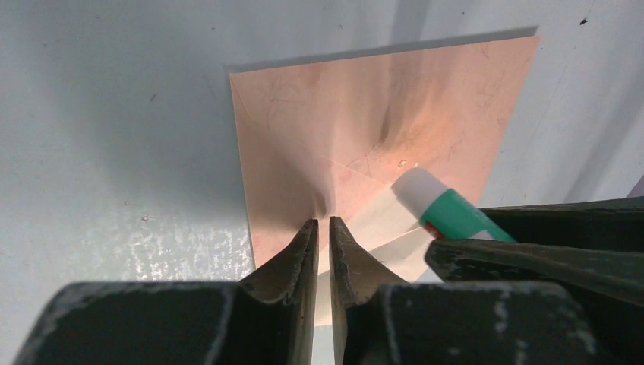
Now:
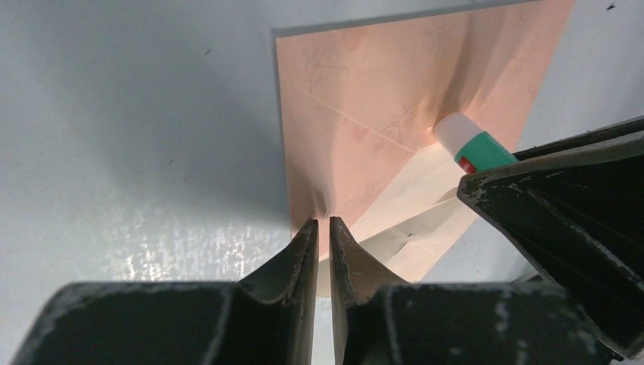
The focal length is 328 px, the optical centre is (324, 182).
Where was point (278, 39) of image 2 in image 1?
[231, 75]
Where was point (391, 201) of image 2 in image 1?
[361, 231]
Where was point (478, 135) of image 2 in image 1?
moved
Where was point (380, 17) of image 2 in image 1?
[339, 54]
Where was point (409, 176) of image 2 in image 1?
[379, 206]
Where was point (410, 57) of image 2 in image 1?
[373, 91]
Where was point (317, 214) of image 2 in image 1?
on the gripper
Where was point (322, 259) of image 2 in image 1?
hidden
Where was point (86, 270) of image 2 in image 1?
hidden
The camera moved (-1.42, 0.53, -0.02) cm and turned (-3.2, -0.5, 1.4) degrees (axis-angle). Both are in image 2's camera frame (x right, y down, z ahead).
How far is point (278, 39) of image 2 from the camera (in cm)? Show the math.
Match in image 1: (231, 75)
Lens distortion: small
With the camera's turn undone = (231, 75) rotated by (3.2, 0.5, -1.4) degrees = (229, 57)
Disparity in x = 229 − 278 = -49 px
Pixels from centre = 229 − 324 = -95 px
Depth = (focal length × move right − pixels from centre × move ahead) / disparity = (328 × (-1.42) − (-95) × (-0.02)) / (-49) = (-465.76 − 1.9) / (-49) = -467.66 / (-49) = 9.5 cm
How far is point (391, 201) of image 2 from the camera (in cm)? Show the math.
Match in image 1: (361, 231)
Lens distortion: small
With the camera's turn undone = (361, 231) rotated by (3.2, 0.5, -1.4) degrees = (365, 212)
Disparity in x = 365 − 391 = -26 px
Pixels from centre = 365 − 324 = 41 px
Depth = (focal length × move right − pixels from centre × move ahead) / disparity = (328 × (-1.42) − 41 × (-0.02)) / (-26) = (-465.76 − (-0.82)) / (-26) = -464.94 / (-26) = 17.9 cm
